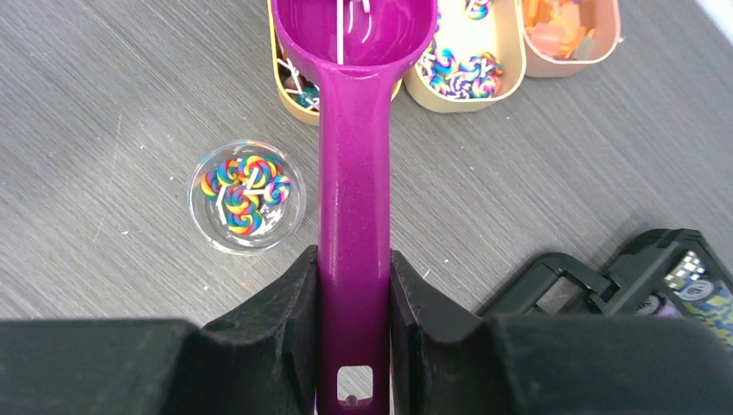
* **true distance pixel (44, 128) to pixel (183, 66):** 118 mm
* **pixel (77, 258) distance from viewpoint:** 294 mm
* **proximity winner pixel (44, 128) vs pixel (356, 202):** pixel (356, 202)
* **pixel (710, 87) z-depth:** 412 mm
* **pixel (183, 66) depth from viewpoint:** 315 mm
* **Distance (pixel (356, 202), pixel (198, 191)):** 241 mm
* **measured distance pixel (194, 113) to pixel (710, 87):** 542 mm
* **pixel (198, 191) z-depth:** 312 mm
